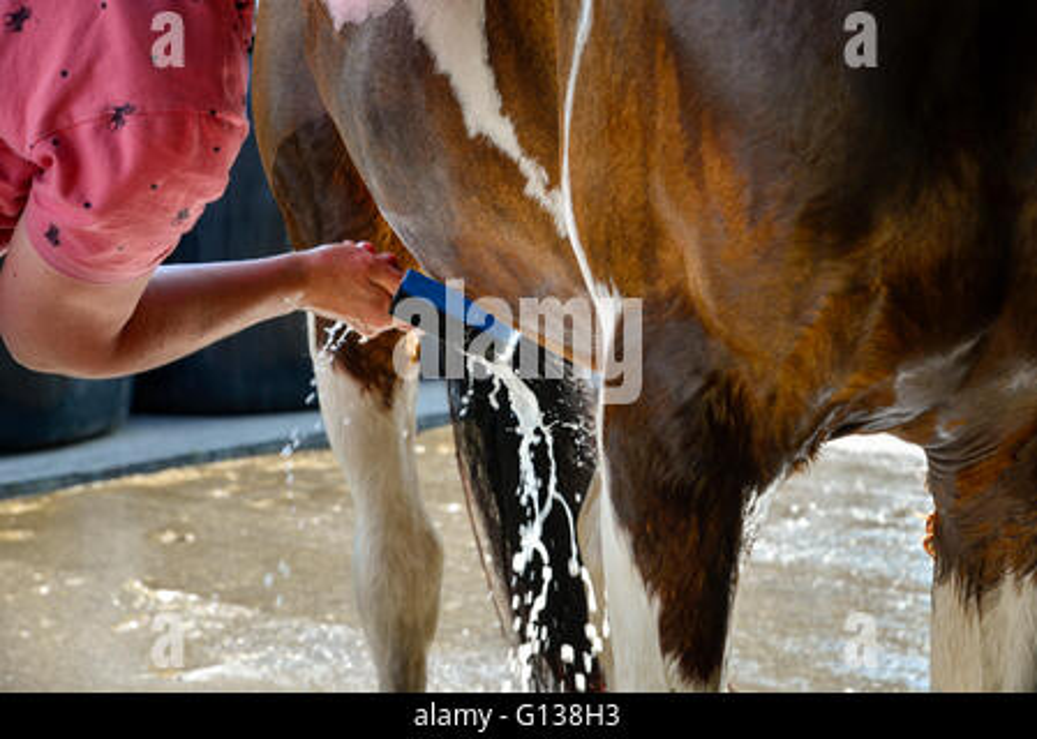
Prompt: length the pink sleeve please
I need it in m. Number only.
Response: 0.22

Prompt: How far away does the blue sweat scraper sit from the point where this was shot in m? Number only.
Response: 2.24

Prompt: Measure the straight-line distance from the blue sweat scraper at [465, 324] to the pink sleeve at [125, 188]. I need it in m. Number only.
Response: 0.48

